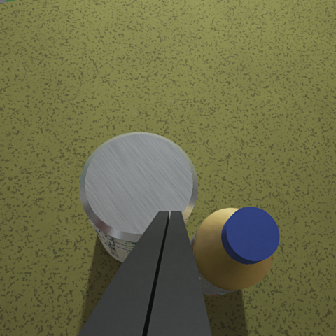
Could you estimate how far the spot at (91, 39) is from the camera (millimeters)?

around 392 millimeters

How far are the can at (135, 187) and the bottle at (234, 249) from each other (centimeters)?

around 7.0 centimeters

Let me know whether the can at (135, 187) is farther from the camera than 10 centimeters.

yes

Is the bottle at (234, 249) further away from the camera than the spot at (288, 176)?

no

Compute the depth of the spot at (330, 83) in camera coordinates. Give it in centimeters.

around 39.3 centimeters

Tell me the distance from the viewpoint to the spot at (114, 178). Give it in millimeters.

around 207 millimeters

